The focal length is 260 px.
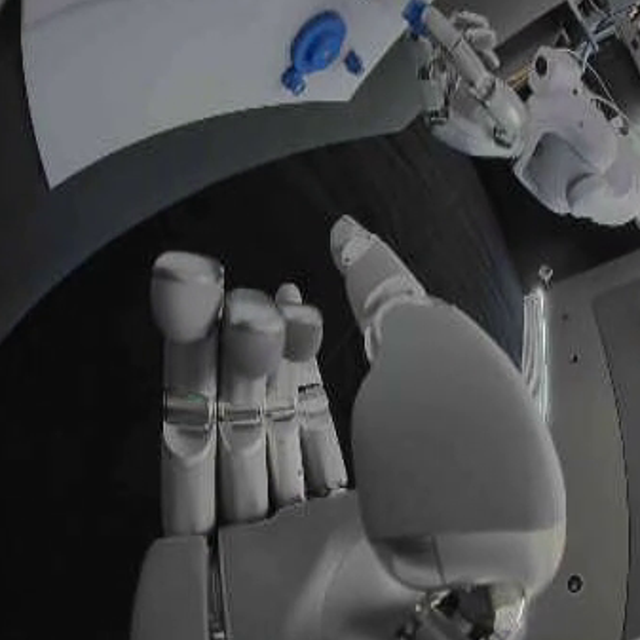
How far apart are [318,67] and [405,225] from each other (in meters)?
1.049

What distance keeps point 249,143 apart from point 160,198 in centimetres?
12.6

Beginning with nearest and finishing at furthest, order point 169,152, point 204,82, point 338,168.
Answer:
point 204,82 < point 169,152 < point 338,168

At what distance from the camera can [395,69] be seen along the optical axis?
0.349 metres

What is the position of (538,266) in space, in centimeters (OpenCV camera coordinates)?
(249.3, -55.1, 225.3)

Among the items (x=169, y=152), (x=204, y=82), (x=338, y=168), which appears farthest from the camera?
(x=338, y=168)

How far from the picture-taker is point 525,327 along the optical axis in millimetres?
2189

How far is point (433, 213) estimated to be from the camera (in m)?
1.370

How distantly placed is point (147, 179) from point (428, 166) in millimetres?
1644

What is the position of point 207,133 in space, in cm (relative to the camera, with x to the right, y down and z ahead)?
(-12.0, -15.7, 23.3)

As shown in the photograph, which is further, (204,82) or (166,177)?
(166,177)

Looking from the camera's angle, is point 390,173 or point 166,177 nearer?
point 166,177

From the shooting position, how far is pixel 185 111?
0.180 meters

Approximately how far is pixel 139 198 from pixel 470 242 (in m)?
1.945

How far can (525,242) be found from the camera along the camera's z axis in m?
2.255

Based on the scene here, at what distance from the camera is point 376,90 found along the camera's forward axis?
0.388 meters

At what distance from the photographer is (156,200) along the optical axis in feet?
0.829

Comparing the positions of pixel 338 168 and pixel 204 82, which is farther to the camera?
pixel 338 168

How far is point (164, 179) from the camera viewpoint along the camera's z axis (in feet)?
0.777

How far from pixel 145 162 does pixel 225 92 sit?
0.089m

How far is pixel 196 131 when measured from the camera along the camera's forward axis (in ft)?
0.714

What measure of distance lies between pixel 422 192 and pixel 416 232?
10.84 inches

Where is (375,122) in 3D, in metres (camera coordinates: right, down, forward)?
(0.120, -0.374, 0.528)
